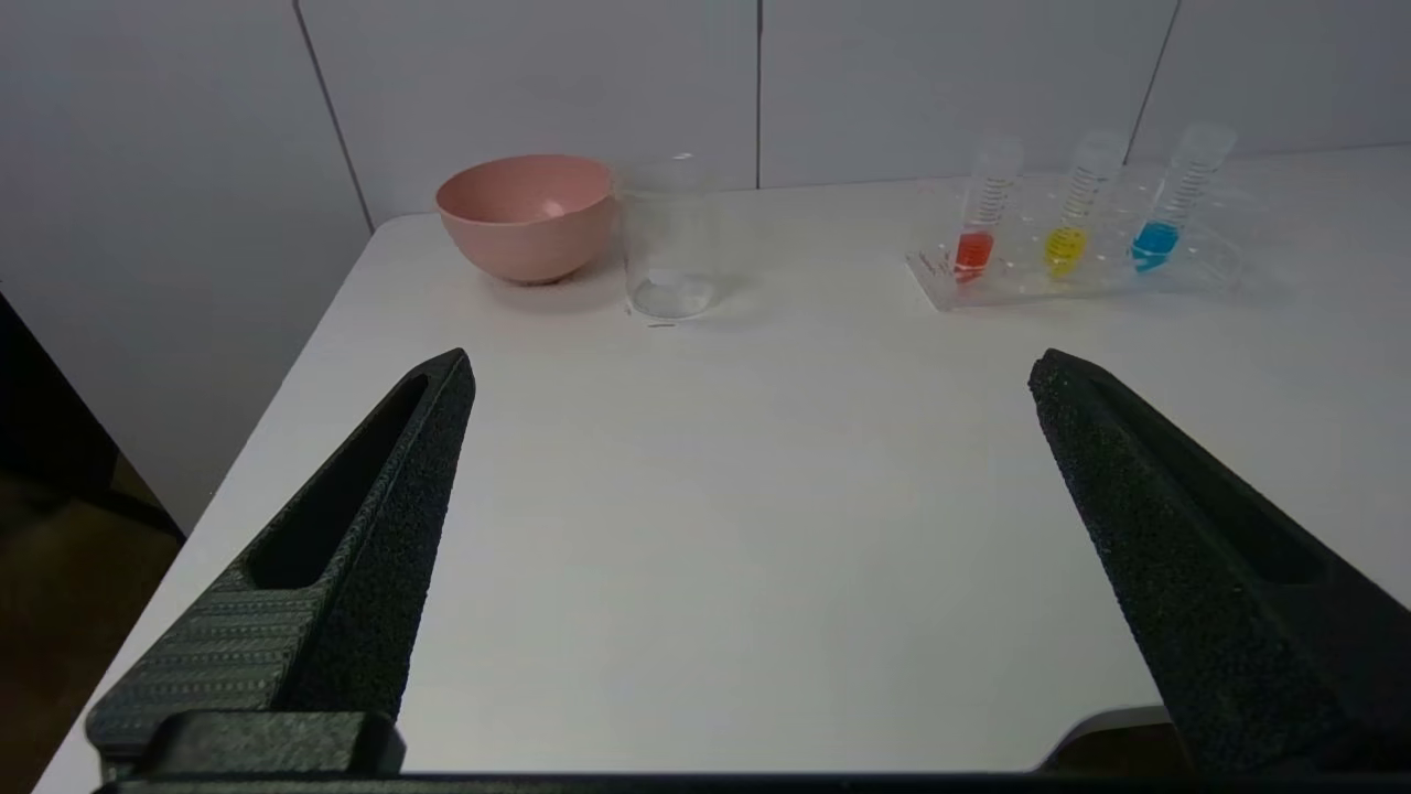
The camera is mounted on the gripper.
is the pink bowl seen at [521, 235] over 4 in wide
Answer in JSON.
=> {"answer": true}
Please report the distance between the lens and the pink bowl seen at [521, 235]. [inches] Round it. Answer in JSON.
=> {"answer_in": 21}
